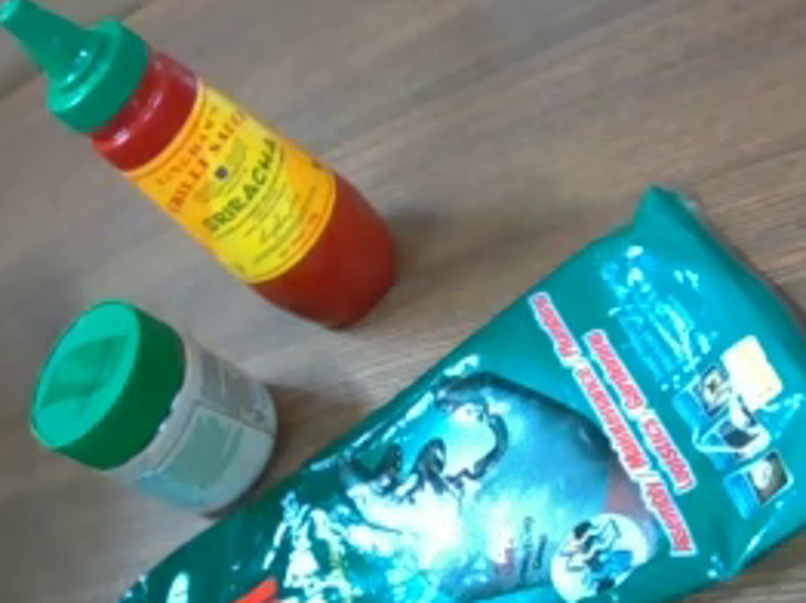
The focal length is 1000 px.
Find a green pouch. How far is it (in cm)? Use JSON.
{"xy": [616, 444], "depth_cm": 32.1}
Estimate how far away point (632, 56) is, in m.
0.41
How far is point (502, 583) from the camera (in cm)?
32.4
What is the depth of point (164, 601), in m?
0.41
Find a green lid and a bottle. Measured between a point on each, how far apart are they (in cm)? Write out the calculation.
Green lid: pixel (112, 376), depth ≈ 38.0 cm
Bottle: pixel (275, 213), depth ≈ 38.6 cm
Offset across the image ≈ 8.8 cm
Depth offset = 38.6 - 38.0 = 0.6 cm
Total distance = √(offset across the image² + depth offset²) = √(8.8² + 0.6²) = 8.8 cm
